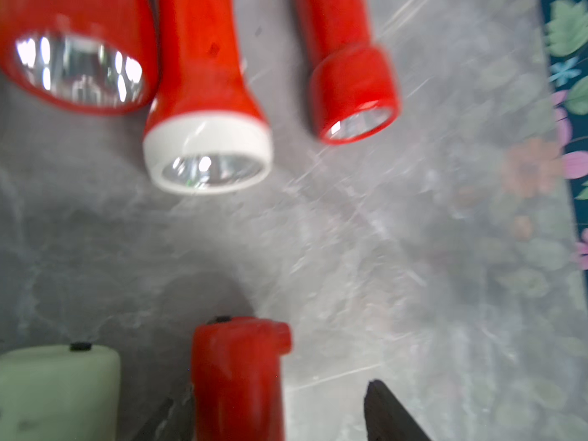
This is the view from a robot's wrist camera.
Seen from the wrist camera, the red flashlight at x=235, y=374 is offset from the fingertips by 16 millimeters to the left.
